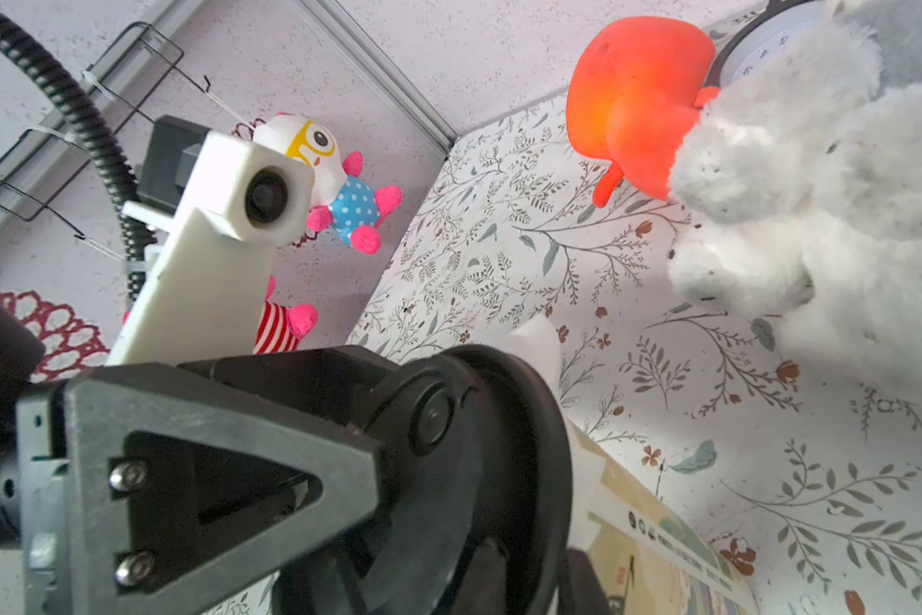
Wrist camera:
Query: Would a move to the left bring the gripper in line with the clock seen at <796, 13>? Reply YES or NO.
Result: NO
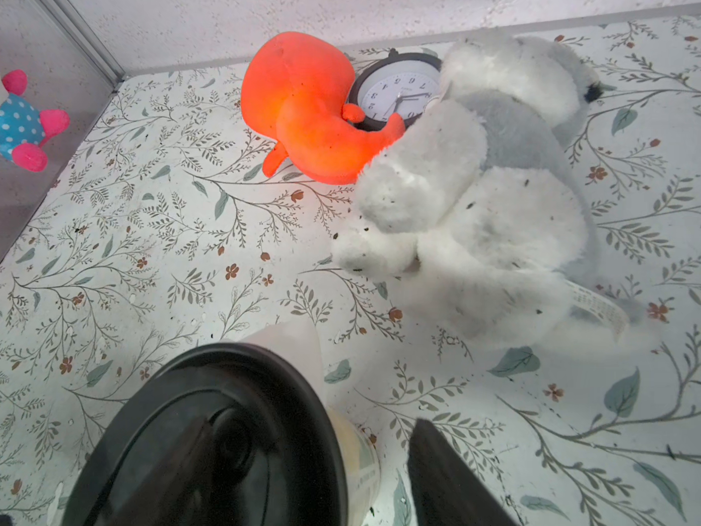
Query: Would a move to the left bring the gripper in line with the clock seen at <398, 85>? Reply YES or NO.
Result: NO
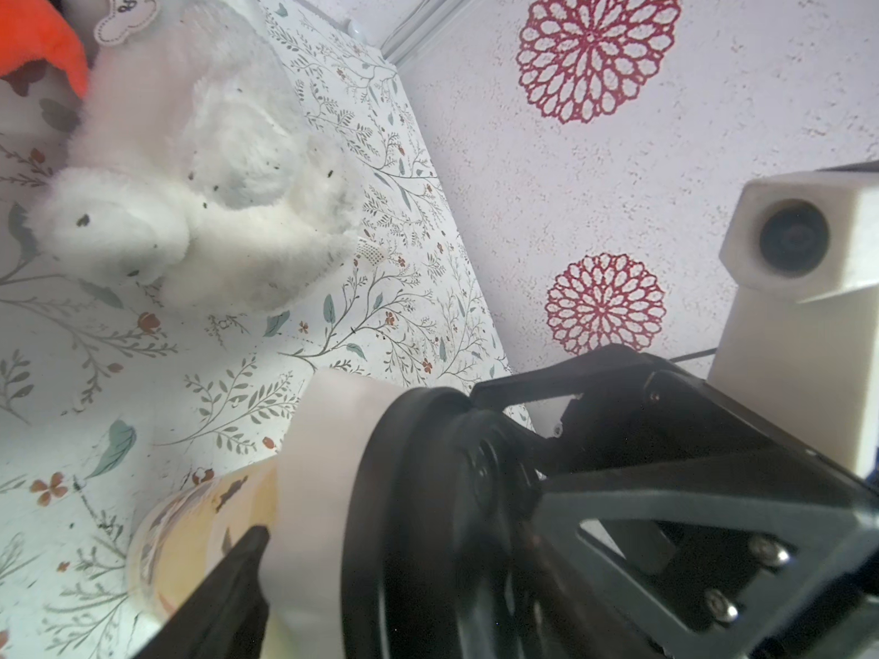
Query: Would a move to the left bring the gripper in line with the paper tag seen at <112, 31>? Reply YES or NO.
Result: YES
